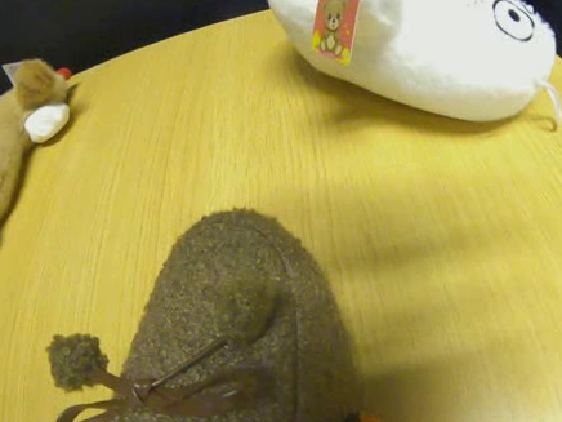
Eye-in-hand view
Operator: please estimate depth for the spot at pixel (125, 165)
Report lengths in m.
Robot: ~0.306 m
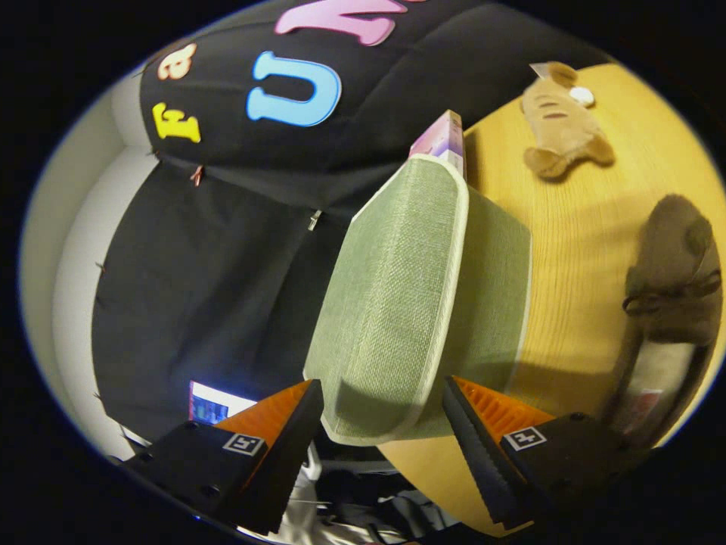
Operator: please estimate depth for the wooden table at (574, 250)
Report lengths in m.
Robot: ~0.190 m
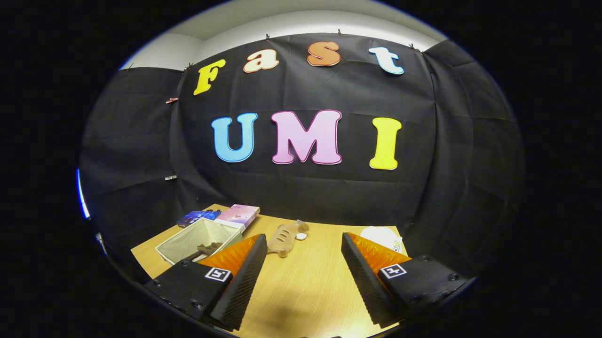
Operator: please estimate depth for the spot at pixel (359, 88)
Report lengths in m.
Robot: ~0.659 m
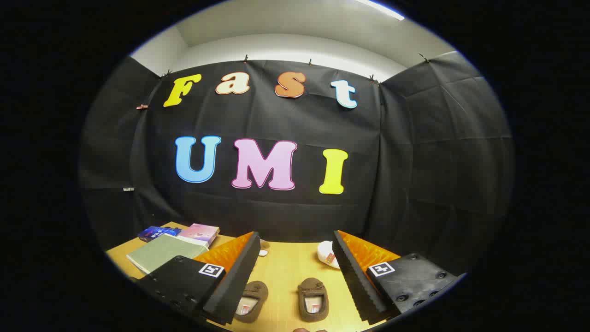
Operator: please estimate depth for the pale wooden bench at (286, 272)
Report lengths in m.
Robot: ~0.472 m
